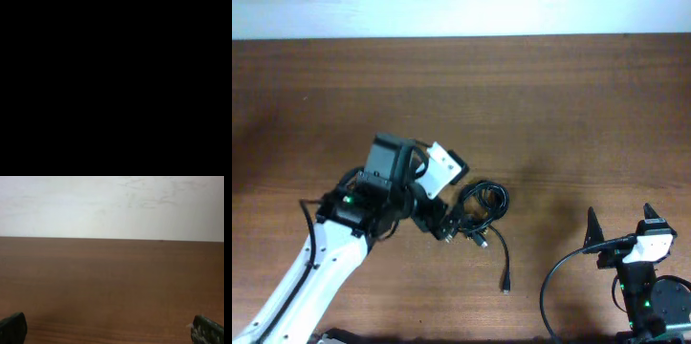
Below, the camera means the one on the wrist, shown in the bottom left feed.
1. At what distance from the camera does the white wall located at (102, 197) appear?
56.5 centimetres
2. Camera distance of point (36, 267)?
46.9 centimetres
3. Am I right that point (116, 343) is closer to the camera than point (213, 219), or not?
yep
4. Check which of point (169, 237) and point (1, 338) is farther from the camera.
point (169, 237)
5. From the viewpoint of this shot, is point (96, 196) under 100 centimetres away?
yep
6. What's the straight distance from the white wall located at (102, 197) over to point (96, 196)?
2.1 centimetres
